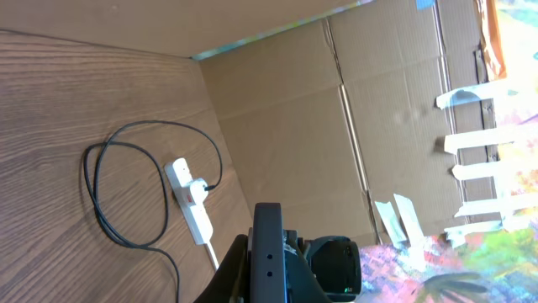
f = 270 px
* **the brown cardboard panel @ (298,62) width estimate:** 8 in
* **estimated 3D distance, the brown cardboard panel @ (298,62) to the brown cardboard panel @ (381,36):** 10 in
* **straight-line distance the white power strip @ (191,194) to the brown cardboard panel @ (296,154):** 18 in
